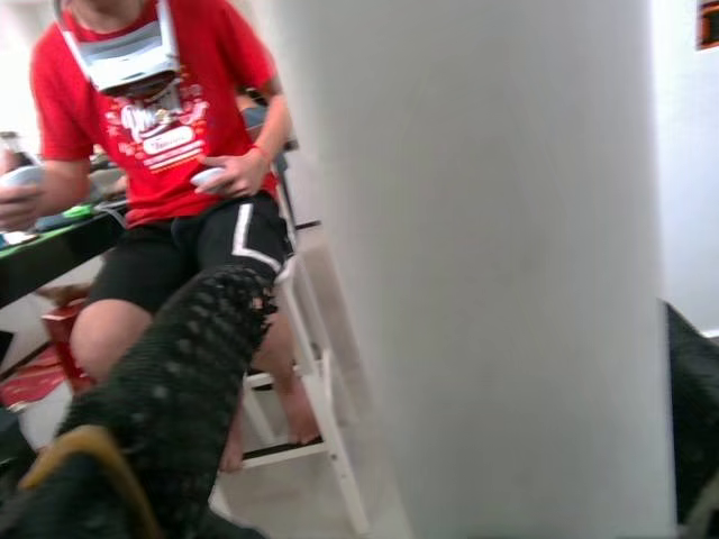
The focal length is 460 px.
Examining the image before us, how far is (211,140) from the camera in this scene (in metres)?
0.98

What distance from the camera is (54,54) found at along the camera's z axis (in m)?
0.92

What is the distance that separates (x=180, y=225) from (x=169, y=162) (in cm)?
14.1

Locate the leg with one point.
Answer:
(484, 259)

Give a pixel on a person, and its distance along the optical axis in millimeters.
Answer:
(170,135), 969 millimeters

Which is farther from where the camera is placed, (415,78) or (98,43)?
(98,43)

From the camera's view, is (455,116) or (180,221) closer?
(455,116)

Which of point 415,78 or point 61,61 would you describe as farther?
point 61,61

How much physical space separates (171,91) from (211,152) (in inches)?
5.73

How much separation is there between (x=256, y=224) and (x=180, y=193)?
0.21 m

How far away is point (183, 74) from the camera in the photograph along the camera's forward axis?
940 millimetres

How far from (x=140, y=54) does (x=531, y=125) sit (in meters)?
1.04

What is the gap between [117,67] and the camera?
3.026 feet

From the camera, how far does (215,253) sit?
35.01 inches

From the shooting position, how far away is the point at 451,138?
0.08 m

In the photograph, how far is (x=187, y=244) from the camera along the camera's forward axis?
97.1cm

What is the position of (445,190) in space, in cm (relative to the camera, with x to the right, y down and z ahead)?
(1.5, -1.3, 7.9)

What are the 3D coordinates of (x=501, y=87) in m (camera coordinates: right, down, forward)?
(0.024, -0.029, 0.075)

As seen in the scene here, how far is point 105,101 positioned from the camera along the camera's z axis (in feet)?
3.14
